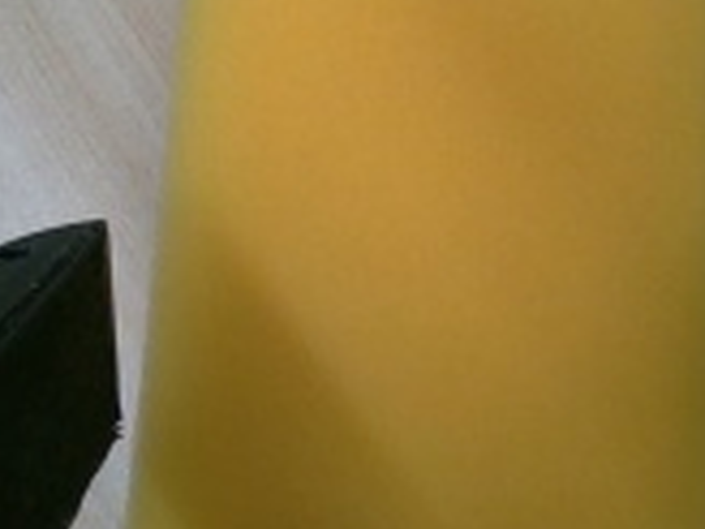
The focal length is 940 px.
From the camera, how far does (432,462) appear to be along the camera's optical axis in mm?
109

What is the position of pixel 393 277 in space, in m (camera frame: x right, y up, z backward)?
(0.005, -0.001, -0.112)

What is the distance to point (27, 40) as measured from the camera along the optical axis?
15.1cm

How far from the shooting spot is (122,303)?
145mm

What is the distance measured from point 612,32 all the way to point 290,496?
0.068 meters

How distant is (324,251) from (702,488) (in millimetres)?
52

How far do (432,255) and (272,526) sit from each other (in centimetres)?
3.6

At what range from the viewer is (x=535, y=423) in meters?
0.109

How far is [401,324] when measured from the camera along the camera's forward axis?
111mm

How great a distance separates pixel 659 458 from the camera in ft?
0.355

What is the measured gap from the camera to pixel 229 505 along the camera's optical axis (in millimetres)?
111

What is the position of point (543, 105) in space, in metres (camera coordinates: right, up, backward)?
(0.024, 0.020, -0.113)

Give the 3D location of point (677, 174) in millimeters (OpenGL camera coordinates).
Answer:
(39, 11, -111)

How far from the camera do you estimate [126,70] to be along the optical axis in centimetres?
14.9

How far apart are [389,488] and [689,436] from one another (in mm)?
35

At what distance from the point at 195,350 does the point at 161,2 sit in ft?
0.223

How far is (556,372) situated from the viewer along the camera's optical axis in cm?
10.9

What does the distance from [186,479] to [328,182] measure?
39 millimetres
